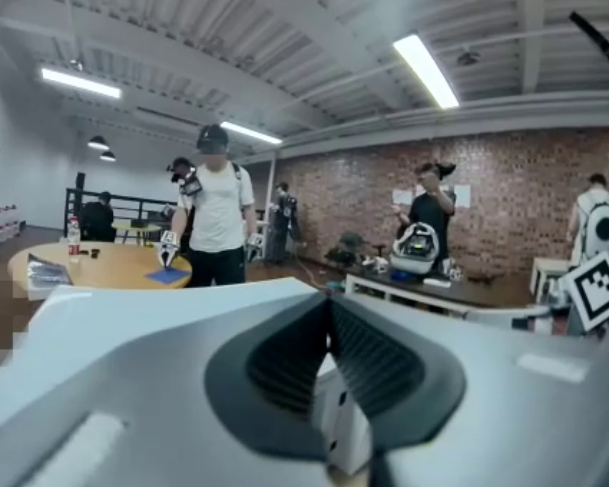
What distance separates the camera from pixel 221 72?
6.861ft

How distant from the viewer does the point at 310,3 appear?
106.5 cm

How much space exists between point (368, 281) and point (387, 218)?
2.038m

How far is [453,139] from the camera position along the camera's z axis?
229.9 cm

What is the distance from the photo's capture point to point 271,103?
2.674m

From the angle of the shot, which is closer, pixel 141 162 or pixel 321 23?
pixel 321 23

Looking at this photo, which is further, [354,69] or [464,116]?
[464,116]

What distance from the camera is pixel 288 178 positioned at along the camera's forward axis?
15.408 ft

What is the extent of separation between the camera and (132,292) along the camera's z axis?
12.02 inches

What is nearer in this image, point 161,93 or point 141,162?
point 161,93

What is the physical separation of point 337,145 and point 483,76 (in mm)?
2624

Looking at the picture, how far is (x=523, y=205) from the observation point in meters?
1.816

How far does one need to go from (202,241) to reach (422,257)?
5.178ft

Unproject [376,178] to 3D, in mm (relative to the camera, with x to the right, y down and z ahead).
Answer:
(1144, -1013, 3214)

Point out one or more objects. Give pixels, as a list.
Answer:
- microwave [343, 413]

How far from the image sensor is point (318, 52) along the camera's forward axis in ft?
5.915

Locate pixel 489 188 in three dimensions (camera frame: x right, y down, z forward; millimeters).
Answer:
(2271, -564, 2077)

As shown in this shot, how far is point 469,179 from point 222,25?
3421 mm
